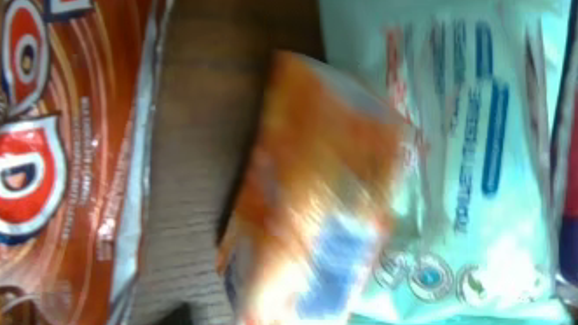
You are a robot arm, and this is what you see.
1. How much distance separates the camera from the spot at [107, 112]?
15.4 centimetres, roughly.
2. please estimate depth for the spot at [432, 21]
Maybe 15.1 centimetres.
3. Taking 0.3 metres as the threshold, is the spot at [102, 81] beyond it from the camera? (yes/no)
No
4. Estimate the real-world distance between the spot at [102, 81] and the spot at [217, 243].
Just about 6.8 centimetres.
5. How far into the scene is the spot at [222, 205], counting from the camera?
Looks like 19.2 centimetres.
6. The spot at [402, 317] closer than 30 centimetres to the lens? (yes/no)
Yes
